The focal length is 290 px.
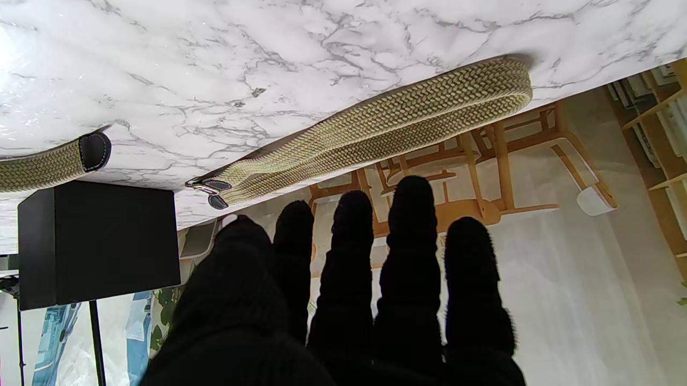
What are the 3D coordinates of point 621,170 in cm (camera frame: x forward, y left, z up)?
(49.3, -48.5, 6.0)

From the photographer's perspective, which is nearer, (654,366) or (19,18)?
(19,18)

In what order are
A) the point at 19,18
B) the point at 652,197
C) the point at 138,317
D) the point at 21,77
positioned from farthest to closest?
the point at 138,317 > the point at 652,197 > the point at 21,77 > the point at 19,18

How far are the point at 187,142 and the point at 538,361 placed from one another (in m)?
0.610

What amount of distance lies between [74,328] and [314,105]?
2.642m

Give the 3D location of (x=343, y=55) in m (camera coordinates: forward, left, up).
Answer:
(0.212, -0.004, 0.109)

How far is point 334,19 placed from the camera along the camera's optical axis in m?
0.178

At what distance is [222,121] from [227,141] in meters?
0.043

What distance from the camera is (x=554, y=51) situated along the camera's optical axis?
0.821 ft

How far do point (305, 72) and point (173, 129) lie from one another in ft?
0.471

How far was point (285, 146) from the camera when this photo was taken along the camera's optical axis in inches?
13.16

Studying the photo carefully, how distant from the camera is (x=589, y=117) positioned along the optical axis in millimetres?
523

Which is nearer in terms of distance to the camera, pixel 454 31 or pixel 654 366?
pixel 454 31

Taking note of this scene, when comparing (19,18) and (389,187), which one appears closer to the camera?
(19,18)

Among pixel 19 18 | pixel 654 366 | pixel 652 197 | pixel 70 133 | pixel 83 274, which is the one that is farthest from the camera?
pixel 652 197

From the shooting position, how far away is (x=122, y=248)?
1.260ft

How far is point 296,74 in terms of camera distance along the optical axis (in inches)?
8.90

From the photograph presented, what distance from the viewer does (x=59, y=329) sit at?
2053 millimetres

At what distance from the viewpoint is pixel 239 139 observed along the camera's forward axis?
0.321 meters

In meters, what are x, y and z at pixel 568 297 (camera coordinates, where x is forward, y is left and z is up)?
(0.482, -0.384, -0.153)

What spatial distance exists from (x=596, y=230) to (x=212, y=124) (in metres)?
0.606

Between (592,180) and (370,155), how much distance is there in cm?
42.9

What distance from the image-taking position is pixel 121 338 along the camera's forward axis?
171.0cm
